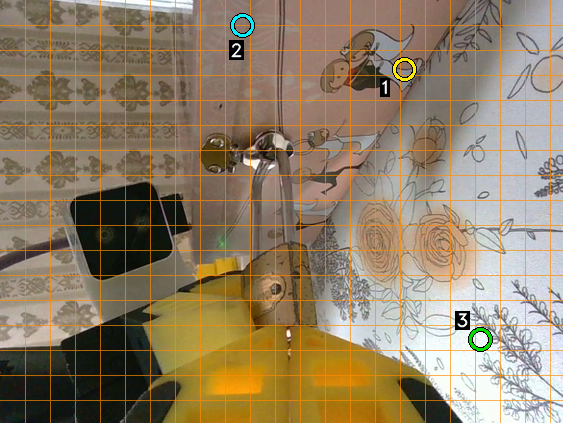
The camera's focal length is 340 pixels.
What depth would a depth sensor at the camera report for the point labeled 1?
about 12.8 cm

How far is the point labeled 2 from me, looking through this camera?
about 9.6 cm

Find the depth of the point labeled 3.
about 11.5 cm

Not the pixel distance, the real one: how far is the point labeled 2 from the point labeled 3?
about 12.5 cm

